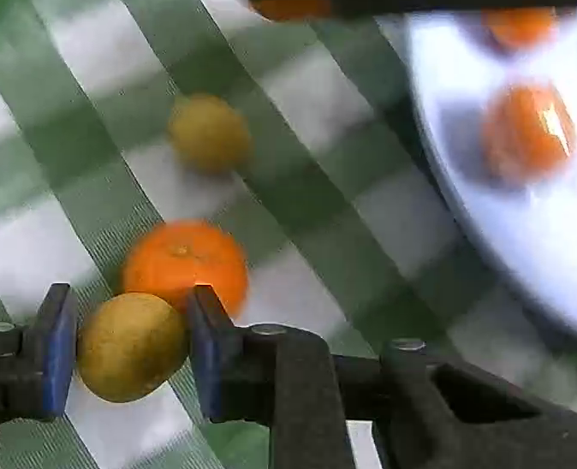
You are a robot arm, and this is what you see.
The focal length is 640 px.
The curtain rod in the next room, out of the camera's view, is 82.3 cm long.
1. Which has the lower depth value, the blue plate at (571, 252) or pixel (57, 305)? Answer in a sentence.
For the blue plate at (571, 252) versus pixel (57, 305), closer to the camera is pixel (57, 305).
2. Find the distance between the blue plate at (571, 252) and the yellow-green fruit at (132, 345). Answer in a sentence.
Measured point to point, the blue plate at (571, 252) and the yellow-green fruit at (132, 345) are 189 mm apart.
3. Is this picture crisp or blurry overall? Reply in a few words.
Rather blurry overall
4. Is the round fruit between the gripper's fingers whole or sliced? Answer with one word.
Whole
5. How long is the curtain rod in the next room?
The curtain rod is 82.3 cm long.
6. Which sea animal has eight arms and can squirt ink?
An octopus
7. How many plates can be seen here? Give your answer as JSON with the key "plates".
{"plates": 1}
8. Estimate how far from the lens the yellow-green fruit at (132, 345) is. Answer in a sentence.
Measured from the camera, the yellow-green fruit at (132, 345) is 134 mm away.
